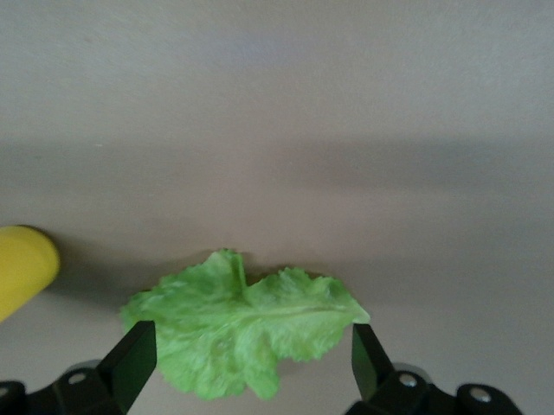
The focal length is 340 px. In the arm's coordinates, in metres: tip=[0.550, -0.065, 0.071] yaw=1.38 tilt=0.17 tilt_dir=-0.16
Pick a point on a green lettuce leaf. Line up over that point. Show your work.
Green lettuce leaf: at (247, 333)
Spot straight below the gripper: (261, 266)
Gap right in the image: about -0.011 m
Gap up in the image: about -0.044 m
Image right, in the arm's axes = (cos(yaw), sin(yaw)) = (cos(1.38), sin(1.38)) = (0.190, 0.982)
Image up, in the arm's axes = (-sin(yaw), cos(yaw)) = (-0.982, 0.190)
Move = gap right * image right + gap up * image up = -0.011 * (0.190, 0.982) + (-0.044) * (-0.982, 0.190) = (0.041, -0.019) m
New position = tip + move = (0.550, -0.065) + (0.041, -0.019) = (0.591, -0.084) m
Distance to move = sqrt(0.041^2 + (-0.019)^2) = 0.045 m
Lined up before moving (within 0.02 m)? 0.045 >= 0.02, so no
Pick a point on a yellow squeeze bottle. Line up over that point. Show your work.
Yellow squeeze bottle: at (22, 264)
Spot straight below the gripper: (261, 266)
Gap right in the image: about -0.137 m
Gap up in the image: about 0.020 m
Image right, in the arm's axes = (cos(yaw), sin(yaw)) = (cos(1.38), sin(1.38)) = (0.190, 0.982)
Image up, in the arm's axes = (-sin(yaw), cos(yaw)) = (-0.982, 0.190)
Move = gap right * image right + gap up * image up = -0.137 * (0.190, 0.982) + 0.020 * (-0.982, 0.190) = (-0.046, -0.131) m
New position = tip + move = (0.550, -0.065) + (-0.046, -0.131) = (0.504, -0.196) m
Distance to move = sqrt((-0.046)^2 + (-0.131)^2) = 0.139 m
Lined up before moving (within 0.02 m)? 0.139 >= 0.02, so no
